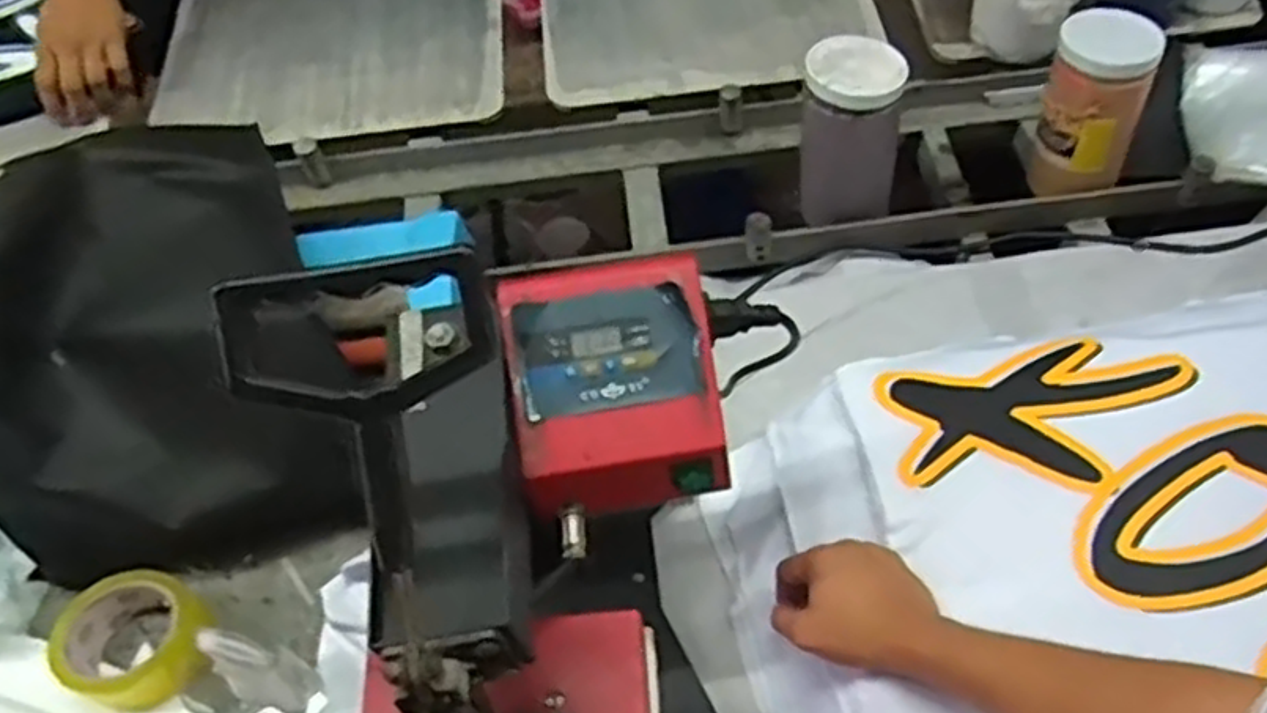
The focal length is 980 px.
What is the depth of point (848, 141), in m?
0.92
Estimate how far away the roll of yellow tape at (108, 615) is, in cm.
76.3
